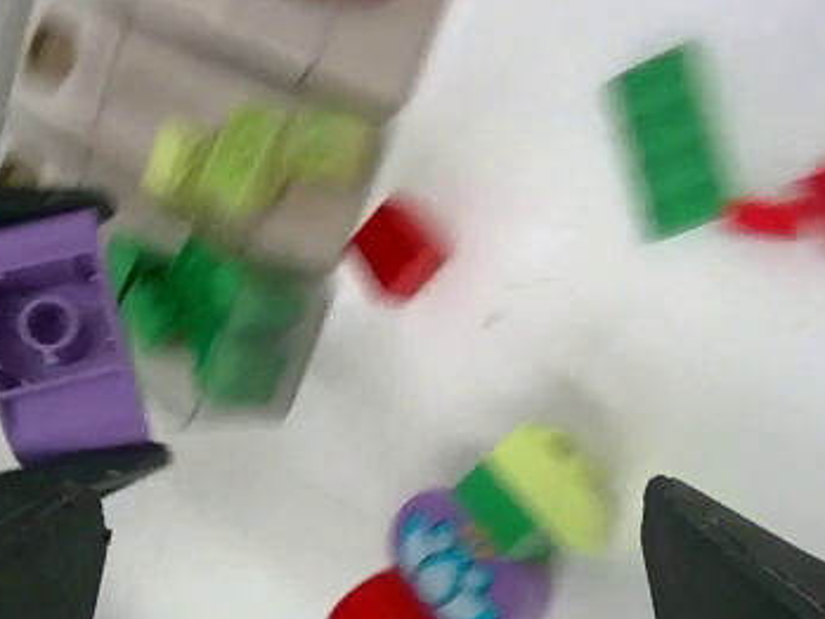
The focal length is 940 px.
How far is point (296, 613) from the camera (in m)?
0.452
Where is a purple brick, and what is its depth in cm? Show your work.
Location: (46, 305)
Edges: (24, 225), (80, 450)
Apparent size = √((80 − 24)² + (450 − 225)²) = 232 px
Real size ≈ 5.7 cm
Distance from the camera = focal length × real size ÷ apparent size = 940 × 5.7 ÷ 232 = 23.1 cm
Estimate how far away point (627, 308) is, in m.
0.350
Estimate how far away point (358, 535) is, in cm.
42.8
